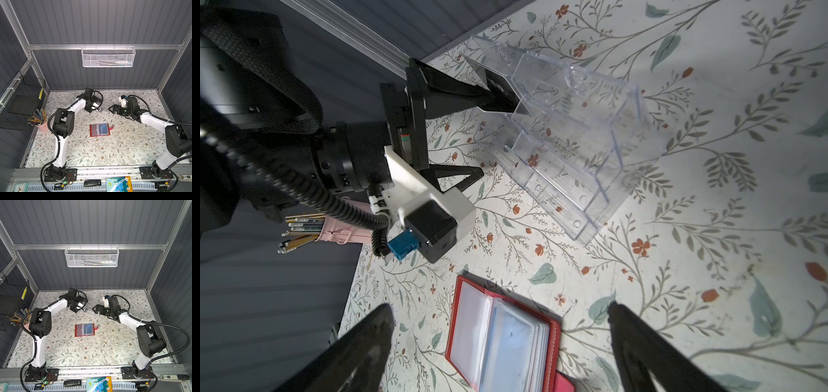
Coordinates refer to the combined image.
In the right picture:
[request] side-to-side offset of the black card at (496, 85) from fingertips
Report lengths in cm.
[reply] left: 1.0 cm
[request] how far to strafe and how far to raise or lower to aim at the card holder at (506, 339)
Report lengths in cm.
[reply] right: 0.1 cm; down: 14.8 cm
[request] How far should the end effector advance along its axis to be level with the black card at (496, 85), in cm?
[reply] 17.6 cm
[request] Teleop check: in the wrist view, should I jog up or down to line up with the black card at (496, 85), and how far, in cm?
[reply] up: 8.0 cm
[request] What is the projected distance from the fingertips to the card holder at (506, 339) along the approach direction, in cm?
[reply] 8.2 cm
